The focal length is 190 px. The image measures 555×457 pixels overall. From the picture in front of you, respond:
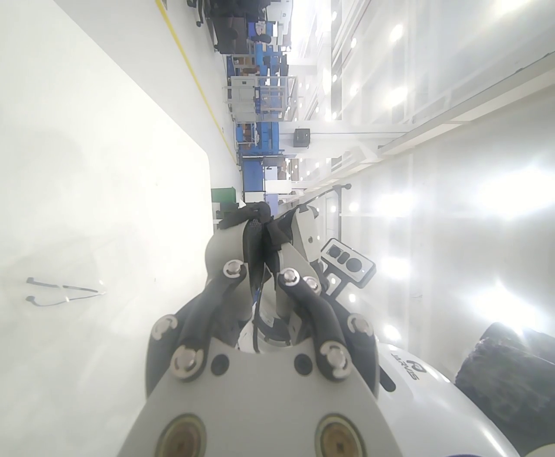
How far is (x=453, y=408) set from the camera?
348mm

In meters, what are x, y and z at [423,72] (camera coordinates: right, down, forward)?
(2.996, -2.957, 3.695)

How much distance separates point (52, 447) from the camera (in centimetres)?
20.4

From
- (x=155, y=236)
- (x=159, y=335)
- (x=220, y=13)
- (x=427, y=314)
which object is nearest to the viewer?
(x=159, y=335)

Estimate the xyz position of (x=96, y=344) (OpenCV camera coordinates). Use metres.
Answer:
(-0.233, 0.160, 0.264)

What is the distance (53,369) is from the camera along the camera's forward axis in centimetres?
21.0

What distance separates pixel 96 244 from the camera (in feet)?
0.89

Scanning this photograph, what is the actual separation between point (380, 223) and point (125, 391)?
555.2 cm

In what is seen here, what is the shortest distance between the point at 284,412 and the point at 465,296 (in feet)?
16.09

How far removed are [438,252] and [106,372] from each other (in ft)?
16.28

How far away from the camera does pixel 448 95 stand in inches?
133.21

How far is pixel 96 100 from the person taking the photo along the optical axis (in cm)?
27.6

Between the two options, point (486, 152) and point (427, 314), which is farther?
point (427, 314)

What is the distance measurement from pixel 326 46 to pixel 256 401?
716.9cm

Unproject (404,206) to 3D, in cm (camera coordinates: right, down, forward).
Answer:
(310.3, -46.1, 435.8)

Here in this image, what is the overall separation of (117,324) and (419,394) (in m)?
0.55

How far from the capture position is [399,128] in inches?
175.53

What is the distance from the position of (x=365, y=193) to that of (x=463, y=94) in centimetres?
258.2

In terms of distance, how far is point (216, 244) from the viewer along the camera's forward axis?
11.4cm

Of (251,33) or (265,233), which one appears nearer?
(265,233)

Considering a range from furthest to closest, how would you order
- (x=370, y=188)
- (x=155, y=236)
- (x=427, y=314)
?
1. (x=370, y=188)
2. (x=427, y=314)
3. (x=155, y=236)

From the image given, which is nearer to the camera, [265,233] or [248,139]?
[265,233]

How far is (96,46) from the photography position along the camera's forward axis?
0.917 ft
